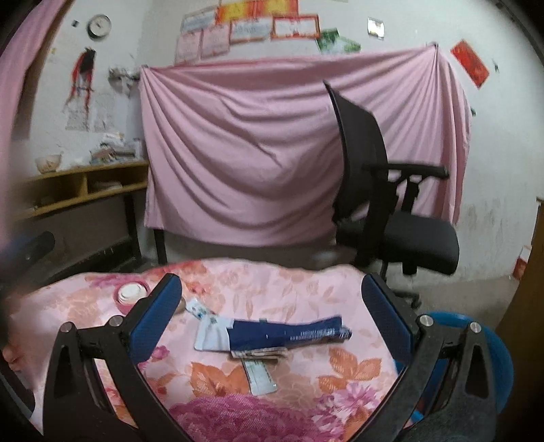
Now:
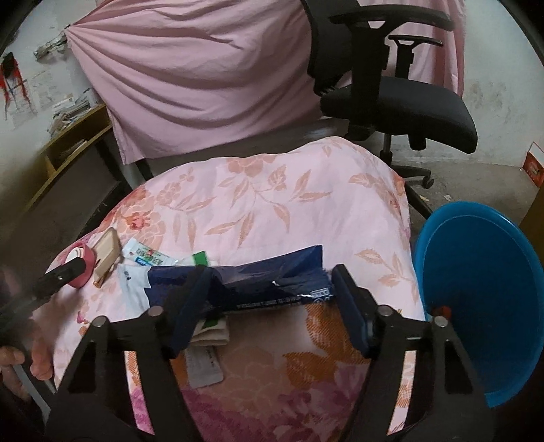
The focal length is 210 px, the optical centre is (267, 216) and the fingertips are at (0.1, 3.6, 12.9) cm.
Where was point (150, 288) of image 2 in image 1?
[232, 329]
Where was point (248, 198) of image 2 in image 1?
[292, 296]
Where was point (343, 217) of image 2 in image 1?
[351, 313]
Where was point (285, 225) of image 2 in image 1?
[316, 314]
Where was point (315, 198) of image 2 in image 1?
[335, 302]
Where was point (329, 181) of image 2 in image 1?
[344, 294]
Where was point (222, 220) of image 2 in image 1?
[273, 305]
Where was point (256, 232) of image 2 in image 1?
[297, 316]
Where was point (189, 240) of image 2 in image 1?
[247, 313]
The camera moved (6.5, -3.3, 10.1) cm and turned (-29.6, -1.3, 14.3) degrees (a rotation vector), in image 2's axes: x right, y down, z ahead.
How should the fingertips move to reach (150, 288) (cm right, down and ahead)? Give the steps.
Same point in image 1: (232, 329)
Lens distortion: too large to triangulate
Depth by eye ≈ 11.9 cm
Right of the camera ≈ -7.9 cm
Down from the camera ≈ 4.9 cm
From the fingertips = (right, down, depth) - fingertips = (-7.9, 4.9, 11.9) - (0.1, 3.6, 12.9) = (-8.0, 1.3, -1.0) cm
Would the fingertips close on that exact spot? no
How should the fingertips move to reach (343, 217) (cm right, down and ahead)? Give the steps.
Same point in image 1: (351, 313)
Lens distortion: too large to triangulate
Depth by eye ≈ 14.2 cm
Right of the camera ≈ 5.4 cm
Down from the camera ≈ 0.0 cm
From the fingertips = (right, down, depth) - fingertips = (5.4, 0.0, 14.2) - (0.1, 3.6, 12.9) = (5.3, -3.6, 1.3) cm
Would the fingertips close on that exact spot? no
